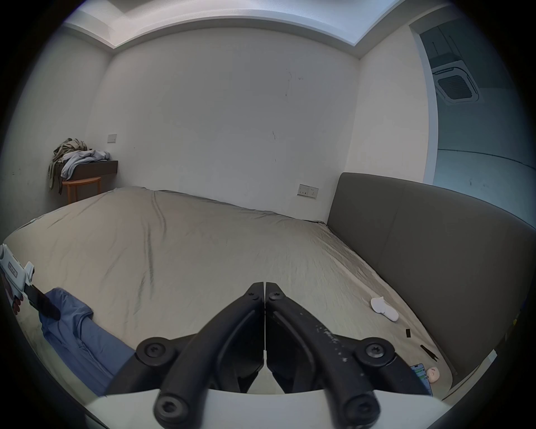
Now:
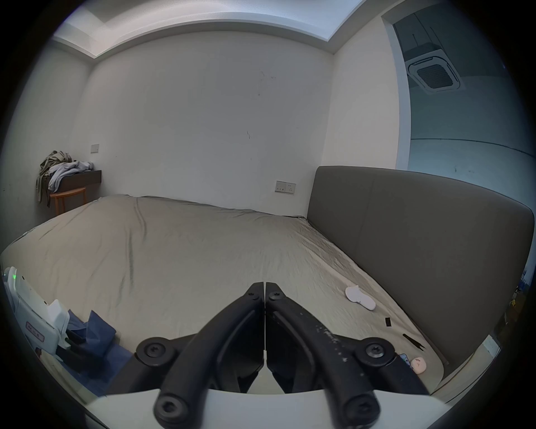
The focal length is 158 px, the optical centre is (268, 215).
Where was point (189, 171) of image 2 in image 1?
[211, 168]
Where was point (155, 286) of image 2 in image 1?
[180, 291]
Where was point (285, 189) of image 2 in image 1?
[308, 193]
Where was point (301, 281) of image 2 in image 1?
[329, 290]
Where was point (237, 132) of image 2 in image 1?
[262, 132]
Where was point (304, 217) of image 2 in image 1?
[324, 222]
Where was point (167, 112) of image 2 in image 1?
[190, 106]
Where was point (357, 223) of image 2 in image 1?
[382, 234]
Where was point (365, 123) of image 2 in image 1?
[393, 133]
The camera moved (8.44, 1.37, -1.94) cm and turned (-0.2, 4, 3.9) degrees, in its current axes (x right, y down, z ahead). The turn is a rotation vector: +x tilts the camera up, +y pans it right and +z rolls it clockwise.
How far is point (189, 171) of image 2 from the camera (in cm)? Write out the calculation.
Match in image 1: (211, 168)
Lens distortion: too large to triangulate
Depth by eye ≈ 122.4 cm
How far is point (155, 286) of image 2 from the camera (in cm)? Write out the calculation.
Match in image 1: (180, 291)
Lens distortion: too large to triangulate
Depth by eye ≈ 37.3 cm
